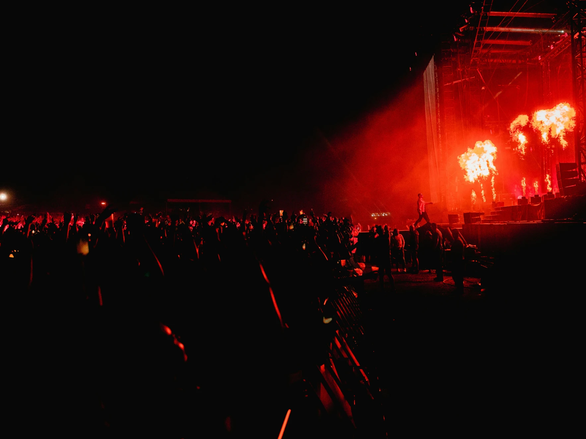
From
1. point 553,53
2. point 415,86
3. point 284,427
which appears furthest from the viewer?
point 415,86

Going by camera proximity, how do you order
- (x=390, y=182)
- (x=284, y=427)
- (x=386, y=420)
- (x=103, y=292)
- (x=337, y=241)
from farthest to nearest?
1. (x=390, y=182)
2. (x=337, y=241)
3. (x=386, y=420)
4. (x=284, y=427)
5. (x=103, y=292)

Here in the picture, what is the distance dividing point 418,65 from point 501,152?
9073 millimetres

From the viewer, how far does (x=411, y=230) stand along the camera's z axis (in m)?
13.7

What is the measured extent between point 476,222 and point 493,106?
16.9 meters

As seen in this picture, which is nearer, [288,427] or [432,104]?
[288,427]

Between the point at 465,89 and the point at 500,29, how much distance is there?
376cm

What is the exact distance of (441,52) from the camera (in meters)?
21.7

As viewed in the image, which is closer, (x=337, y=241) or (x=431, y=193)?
(x=337, y=241)

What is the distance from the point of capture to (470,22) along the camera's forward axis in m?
19.7

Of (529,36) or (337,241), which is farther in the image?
(529,36)

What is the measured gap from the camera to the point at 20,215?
19.3 meters

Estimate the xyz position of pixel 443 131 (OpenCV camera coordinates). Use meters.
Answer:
(9.30, -5.48, 23.89)

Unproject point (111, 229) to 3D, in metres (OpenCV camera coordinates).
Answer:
(-1.14, 0.06, 2.35)

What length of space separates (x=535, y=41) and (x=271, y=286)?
1205 inches

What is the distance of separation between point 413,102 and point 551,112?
9163 mm

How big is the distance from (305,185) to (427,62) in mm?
19906

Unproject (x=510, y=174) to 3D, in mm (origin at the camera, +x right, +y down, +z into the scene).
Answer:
(17109, -3605, 30805)

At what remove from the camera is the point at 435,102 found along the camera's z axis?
2464 cm

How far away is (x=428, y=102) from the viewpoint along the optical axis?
90.0 ft

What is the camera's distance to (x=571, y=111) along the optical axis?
22898 millimetres

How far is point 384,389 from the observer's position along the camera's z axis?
4028 millimetres

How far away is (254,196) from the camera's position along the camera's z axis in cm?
4298
